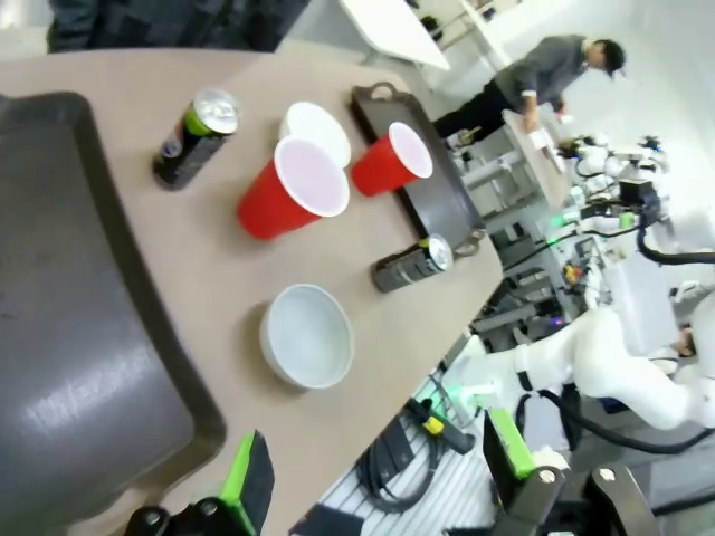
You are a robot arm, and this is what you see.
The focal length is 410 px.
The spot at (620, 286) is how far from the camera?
roughly 205.0 cm
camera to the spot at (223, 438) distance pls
roughly 34.1 cm
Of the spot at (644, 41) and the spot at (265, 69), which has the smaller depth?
the spot at (265, 69)
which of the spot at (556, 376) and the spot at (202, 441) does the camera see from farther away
the spot at (556, 376)
